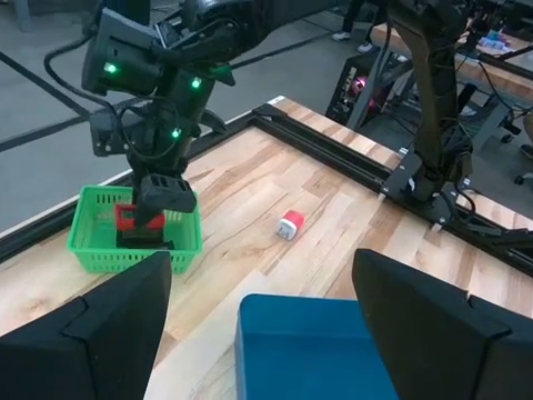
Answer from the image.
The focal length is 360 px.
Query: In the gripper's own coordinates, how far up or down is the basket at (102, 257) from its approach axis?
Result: 0.146 metres down
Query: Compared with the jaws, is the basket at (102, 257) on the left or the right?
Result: left
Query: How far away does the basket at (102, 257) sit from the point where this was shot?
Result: roughly 0.417 metres
